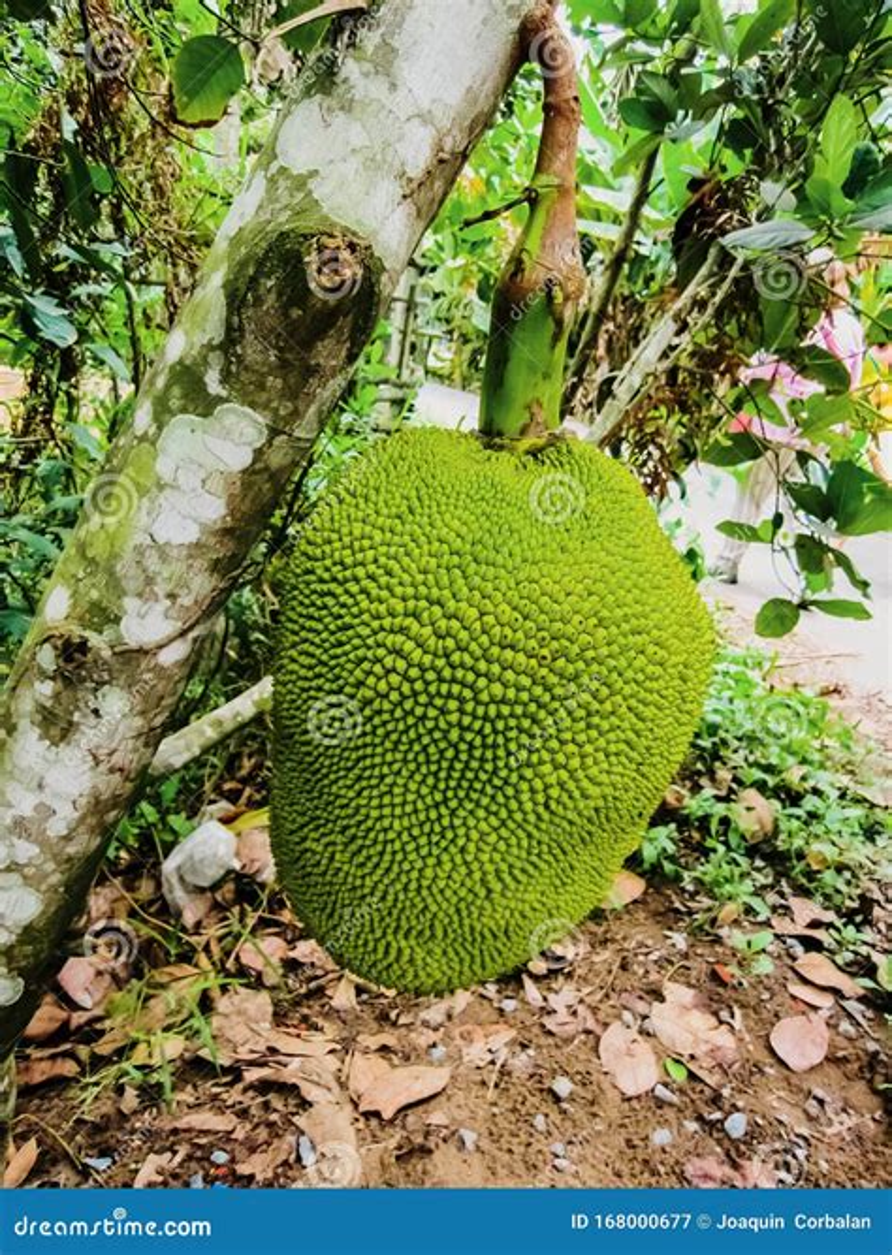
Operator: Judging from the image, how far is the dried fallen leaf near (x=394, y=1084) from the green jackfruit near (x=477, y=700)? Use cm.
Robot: 63.7 centimetres
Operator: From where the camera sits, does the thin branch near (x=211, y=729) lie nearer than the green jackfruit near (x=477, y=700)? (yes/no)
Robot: No
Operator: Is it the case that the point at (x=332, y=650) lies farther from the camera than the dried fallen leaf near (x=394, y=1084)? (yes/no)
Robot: No
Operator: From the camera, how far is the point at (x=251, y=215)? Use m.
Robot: 0.833 metres
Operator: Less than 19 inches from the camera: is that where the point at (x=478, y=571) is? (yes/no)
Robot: No
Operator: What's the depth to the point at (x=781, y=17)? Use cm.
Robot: 110.6 centimetres
